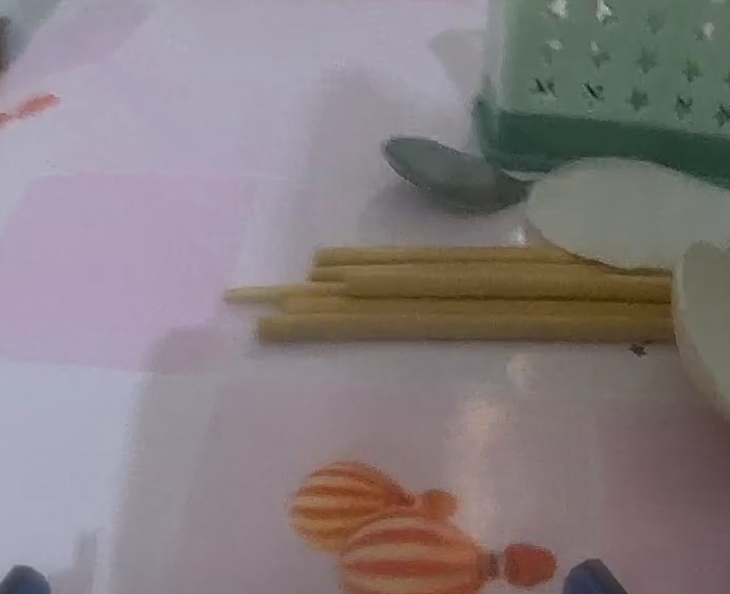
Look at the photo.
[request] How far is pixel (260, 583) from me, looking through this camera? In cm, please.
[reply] 12.0
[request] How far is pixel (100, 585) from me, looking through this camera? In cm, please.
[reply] 11.8
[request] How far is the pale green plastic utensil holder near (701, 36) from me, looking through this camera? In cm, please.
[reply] 18.0
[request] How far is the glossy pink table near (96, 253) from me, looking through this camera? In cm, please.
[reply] 19.7
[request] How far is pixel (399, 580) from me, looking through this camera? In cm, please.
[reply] 12.0
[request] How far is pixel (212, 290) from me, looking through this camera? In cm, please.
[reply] 18.2
